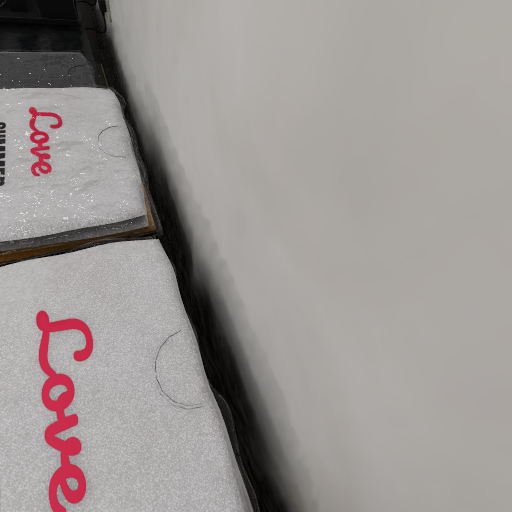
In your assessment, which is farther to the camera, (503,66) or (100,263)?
(100,263)

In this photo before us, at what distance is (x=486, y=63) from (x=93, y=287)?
0.500 m

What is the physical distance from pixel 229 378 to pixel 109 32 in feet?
5.025

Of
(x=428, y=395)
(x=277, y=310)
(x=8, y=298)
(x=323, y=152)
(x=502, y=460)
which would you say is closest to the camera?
(x=502, y=460)

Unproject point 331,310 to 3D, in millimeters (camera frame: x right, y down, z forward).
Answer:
(65, 47, 265)

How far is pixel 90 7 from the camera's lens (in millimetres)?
2070

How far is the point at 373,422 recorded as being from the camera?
247mm

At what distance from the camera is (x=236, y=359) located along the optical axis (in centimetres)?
61.6

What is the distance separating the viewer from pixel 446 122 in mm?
142

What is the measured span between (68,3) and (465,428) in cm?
152.4

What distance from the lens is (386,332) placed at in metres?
0.210

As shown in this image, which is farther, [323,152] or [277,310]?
[277,310]

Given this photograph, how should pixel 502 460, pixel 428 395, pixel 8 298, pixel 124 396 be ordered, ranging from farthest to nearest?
1. pixel 8 298
2. pixel 124 396
3. pixel 428 395
4. pixel 502 460

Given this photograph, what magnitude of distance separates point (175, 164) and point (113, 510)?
2.043 feet

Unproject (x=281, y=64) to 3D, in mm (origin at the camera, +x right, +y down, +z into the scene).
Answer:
(21, -154, 249)

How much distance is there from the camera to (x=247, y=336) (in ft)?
1.675

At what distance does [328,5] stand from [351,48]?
1.38 inches

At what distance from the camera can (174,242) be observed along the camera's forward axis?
40.43 inches

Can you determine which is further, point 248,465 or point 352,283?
point 248,465

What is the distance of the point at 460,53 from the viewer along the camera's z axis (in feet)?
0.428

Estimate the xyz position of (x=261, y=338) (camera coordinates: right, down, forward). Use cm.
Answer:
(0.8, 12.0, 44.9)

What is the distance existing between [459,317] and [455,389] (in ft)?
0.145

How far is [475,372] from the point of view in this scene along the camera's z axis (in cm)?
15.8
